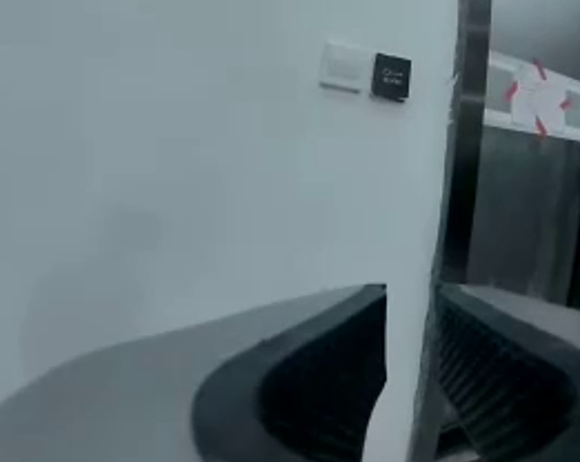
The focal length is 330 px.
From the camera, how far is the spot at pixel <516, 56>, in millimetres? about 727 mm
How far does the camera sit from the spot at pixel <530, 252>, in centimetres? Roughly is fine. about 95 cm
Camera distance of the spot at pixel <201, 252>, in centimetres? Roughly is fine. about 56 cm
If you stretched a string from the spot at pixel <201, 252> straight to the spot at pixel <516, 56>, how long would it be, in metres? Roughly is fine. about 0.96 m
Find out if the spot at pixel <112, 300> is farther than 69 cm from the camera no
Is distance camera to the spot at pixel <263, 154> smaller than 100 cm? yes
